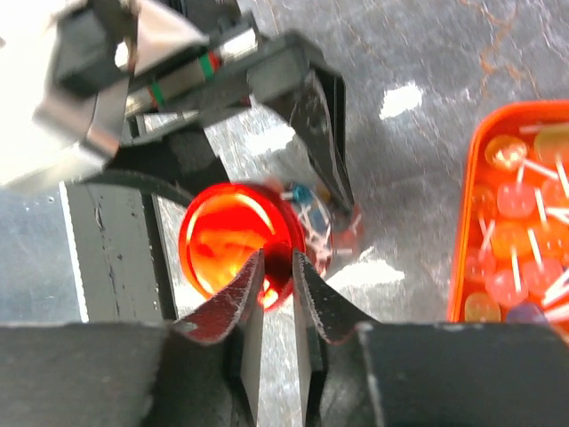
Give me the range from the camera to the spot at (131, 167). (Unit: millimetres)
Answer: ~164 mm.
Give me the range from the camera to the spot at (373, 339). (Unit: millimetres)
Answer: ~40 mm.
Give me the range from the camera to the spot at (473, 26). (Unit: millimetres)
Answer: ~224 mm.
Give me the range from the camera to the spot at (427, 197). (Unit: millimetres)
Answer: ~242 mm.
